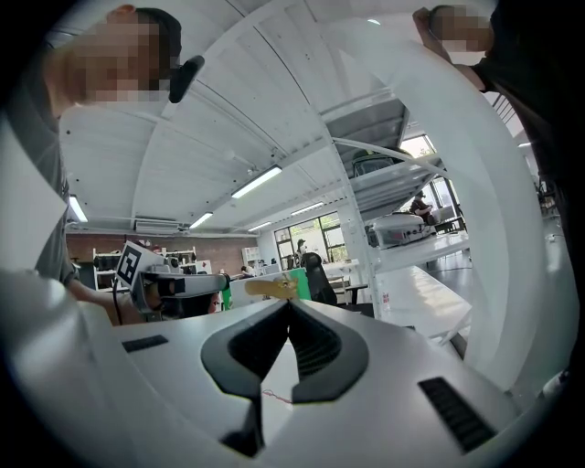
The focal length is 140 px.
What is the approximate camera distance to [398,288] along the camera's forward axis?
1037mm

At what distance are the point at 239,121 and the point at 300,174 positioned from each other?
6.371ft

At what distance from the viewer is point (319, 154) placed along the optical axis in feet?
8.564

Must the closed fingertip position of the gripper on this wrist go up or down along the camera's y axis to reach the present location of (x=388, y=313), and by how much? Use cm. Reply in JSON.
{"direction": "down", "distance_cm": 50.8}

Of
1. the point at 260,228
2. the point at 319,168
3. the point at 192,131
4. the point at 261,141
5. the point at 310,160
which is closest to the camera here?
the point at 192,131

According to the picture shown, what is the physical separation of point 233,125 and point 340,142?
1.726 m

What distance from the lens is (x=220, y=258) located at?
4.747 metres

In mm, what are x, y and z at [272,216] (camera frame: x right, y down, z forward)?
(-727, -534, 4895)

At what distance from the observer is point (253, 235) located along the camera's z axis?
532.6 cm

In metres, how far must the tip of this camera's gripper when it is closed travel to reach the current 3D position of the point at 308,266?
1.274

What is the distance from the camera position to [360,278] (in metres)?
2.617

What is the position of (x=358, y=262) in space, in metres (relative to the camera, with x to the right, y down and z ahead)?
(1.159, 0.562, 2.268)

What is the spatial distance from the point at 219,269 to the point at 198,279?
17.483 feet

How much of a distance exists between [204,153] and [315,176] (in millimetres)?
2654

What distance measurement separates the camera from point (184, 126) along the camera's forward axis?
1.263m

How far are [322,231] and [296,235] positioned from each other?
3.080 ft

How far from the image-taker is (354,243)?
476.8 cm

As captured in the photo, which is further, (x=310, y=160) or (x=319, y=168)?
(x=319, y=168)

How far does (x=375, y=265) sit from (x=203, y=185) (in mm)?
3328

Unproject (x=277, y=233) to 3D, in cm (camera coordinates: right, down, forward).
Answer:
(-58.5, 9.4, 510.6)

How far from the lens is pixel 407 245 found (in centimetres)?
84.1

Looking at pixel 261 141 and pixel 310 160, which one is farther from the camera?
pixel 310 160

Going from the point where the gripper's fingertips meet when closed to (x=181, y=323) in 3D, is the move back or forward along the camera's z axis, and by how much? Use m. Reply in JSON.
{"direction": "back", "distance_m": 0.055}

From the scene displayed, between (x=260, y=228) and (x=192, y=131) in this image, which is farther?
(x=260, y=228)

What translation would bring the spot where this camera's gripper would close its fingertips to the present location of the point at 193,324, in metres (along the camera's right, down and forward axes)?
(-0.044, -0.005, -0.053)

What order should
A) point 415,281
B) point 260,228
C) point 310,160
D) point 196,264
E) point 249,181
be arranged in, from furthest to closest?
point 260,228
point 196,264
point 310,160
point 249,181
point 415,281

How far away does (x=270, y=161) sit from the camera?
2501mm
